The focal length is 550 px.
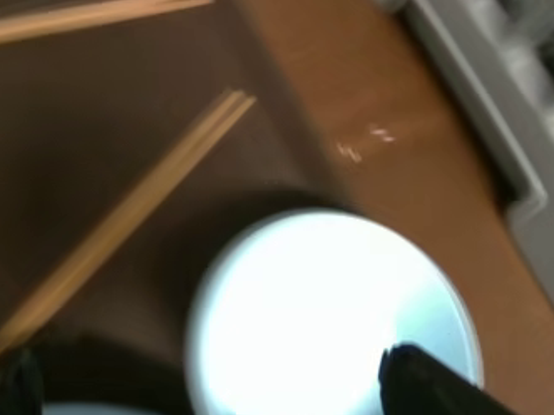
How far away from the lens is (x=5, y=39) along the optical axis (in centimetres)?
28.2

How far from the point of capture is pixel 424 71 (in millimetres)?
358

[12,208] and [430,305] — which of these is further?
[430,305]

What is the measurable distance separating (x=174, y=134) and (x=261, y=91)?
0.06 m

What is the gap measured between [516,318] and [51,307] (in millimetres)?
245

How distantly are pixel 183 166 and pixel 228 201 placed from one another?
3.1 centimetres

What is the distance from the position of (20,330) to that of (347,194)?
0.18 m

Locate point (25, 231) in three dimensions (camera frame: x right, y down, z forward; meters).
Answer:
(-0.123, 0.012, 0.254)

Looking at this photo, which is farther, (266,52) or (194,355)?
(266,52)

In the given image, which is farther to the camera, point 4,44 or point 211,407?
point 4,44

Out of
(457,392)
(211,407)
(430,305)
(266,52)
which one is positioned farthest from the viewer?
(266,52)

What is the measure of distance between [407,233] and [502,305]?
2.52 inches

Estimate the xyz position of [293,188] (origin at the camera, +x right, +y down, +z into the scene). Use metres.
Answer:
(0.008, -0.011, 0.301)

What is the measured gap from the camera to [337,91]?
333 mm

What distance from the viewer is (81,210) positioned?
264mm

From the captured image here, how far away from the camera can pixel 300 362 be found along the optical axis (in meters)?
0.27

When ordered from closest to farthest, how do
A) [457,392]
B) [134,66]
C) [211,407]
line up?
[457,392] → [211,407] → [134,66]

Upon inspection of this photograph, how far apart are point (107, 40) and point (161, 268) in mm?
136

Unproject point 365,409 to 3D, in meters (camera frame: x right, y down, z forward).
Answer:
(0.041, 0.096, 0.271)

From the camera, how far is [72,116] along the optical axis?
27.9 cm

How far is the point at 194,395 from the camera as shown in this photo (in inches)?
9.31

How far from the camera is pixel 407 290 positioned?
28.1 cm

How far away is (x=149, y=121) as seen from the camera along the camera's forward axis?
0.953 feet
